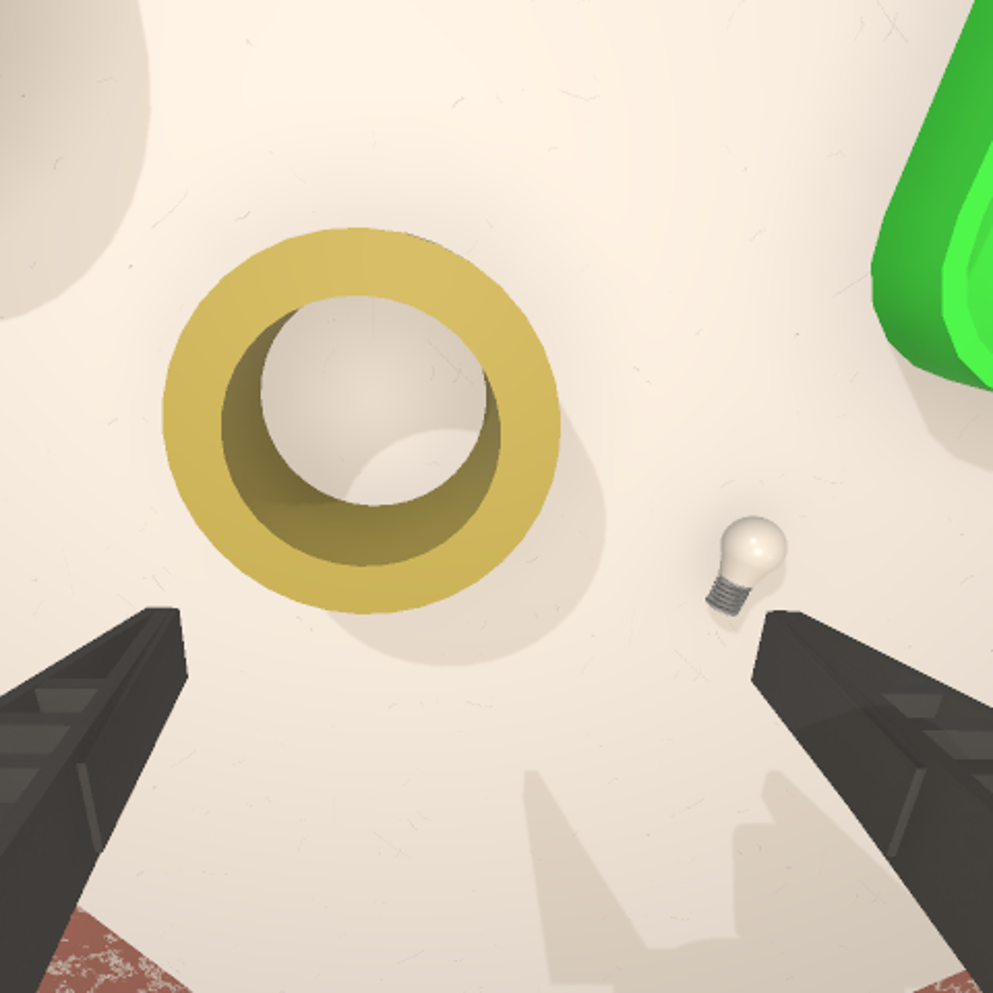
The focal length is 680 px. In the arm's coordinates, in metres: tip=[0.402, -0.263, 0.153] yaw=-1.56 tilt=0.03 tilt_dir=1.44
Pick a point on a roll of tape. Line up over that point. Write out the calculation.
Roll of tape: pixel (315, 524)
Where the gripper would land: (445, 411)
Offset right in the image ≈ -0.041 m
Offset up in the image ≈ -0.030 m
Image right, in the arm's axes = (cos(yaw), sin(yaw)) = (cos(-1.56), sin(-1.56)) = (0.011, -1.000)
Image up, in the arm's axes = (-sin(yaw), cos(yaw)) = (1.000, 0.011)
Move = offset right * image right + offset up * image up = -0.041 * (0.011, -1.000) + (-0.030) * (1.000, 0.011) = (-0.030, 0.041) m
New position = tip + move = (0.402, -0.263) + (-0.030, 0.041) = (0.372, -0.222) m
Distance to move = sqrt((-0.030)^2 + 0.041^2) = 0.051 m
Lined up before the move (within 0.02 m)? 0.051 >= 0.02, so no
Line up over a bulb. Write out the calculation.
Bulb: pixel (745, 561)
Where the gripper would land: (445, 411)
Offset right in the image ≈ 0.101 m
Offset up in the image ≈ -0.045 m
Image right, in the arm's axes = (cos(yaw), sin(yaw)) = (cos(-1.56), sin(-1.56)) = (0.011, -1.000)
Image up, in the arm's axes = (-sin(yaw), cos(yaw)) = (1.000, 0.011)
Move = offset right * image right + offset up * image up = 0.101 * (0.011, -1.000) + (-0.045) * (1.000, 0.011) = (-0.044, -0.101) m
New position = tip + move = (0.402, -0.263) + (-0.044, -0.101) = (0.358, -0.364) m
Distance to move = sqrt((-0.044)^2 + (-0.101)^2) = 0.110 m
Lined up before the move (within 0.02 m)? 0.110 >= 0.02, so no
